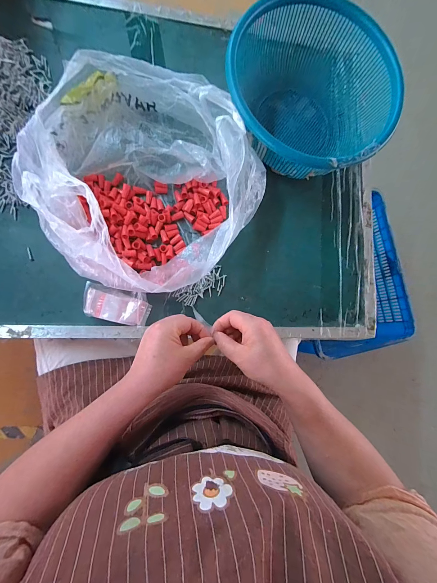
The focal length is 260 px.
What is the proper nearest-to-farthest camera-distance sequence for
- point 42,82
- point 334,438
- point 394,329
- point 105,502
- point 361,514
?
point 105,502 < point 361,514 < point 334,438 < point 42,82 < point 394,329

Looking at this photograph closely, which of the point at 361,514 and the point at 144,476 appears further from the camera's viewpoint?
the point at 361,514

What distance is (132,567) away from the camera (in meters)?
0.15

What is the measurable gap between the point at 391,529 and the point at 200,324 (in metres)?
0.28

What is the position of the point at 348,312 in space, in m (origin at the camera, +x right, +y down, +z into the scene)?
(0.250, 0.045, 0.510)

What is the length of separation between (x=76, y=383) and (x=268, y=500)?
36.8cm

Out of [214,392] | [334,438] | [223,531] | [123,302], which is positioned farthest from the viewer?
[123,302]

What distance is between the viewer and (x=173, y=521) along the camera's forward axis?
0.17 meters

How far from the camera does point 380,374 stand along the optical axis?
1324 millimetres

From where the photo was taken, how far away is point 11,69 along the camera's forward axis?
0.46 metres

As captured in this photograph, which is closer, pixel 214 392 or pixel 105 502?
pixel 105 502

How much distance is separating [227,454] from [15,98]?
24.18 inches

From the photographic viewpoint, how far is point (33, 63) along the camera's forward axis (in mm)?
476

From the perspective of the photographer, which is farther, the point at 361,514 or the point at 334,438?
the point at 334,438

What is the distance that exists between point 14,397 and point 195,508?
1.28m

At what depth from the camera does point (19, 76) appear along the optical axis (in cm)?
45.9

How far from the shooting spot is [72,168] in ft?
1.45

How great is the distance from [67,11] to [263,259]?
556mm

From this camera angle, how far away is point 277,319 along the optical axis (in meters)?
0.49

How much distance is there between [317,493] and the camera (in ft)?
0.72

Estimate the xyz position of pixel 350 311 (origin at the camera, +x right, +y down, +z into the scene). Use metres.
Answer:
(0.255, 0.042, 0.511)

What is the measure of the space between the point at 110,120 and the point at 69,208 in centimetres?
15.7

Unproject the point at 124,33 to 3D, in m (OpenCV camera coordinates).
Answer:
(-0.170, -0.463, 0.516)
